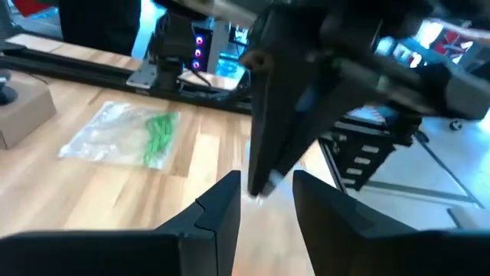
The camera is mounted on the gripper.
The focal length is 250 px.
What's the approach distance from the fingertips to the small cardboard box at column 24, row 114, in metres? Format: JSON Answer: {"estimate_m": 0.265}
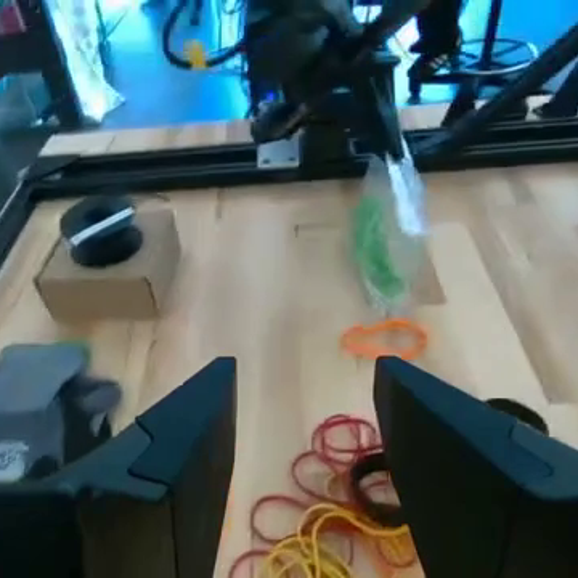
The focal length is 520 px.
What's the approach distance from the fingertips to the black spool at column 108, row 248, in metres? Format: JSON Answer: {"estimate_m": 0.344}
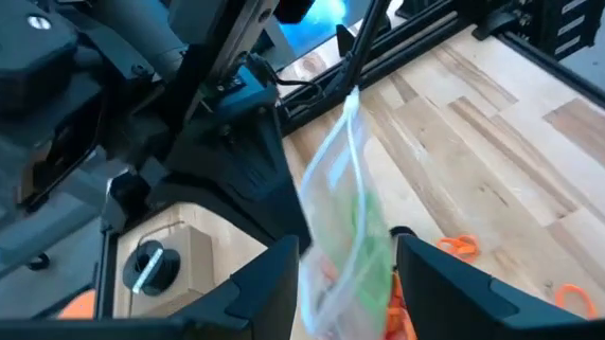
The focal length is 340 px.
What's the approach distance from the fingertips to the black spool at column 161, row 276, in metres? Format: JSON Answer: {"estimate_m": 0.284}
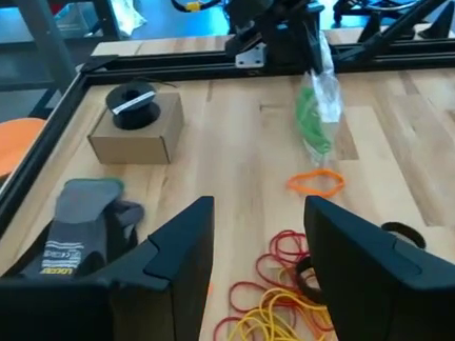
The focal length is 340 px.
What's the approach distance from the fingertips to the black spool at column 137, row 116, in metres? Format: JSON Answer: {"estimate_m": 0.346}
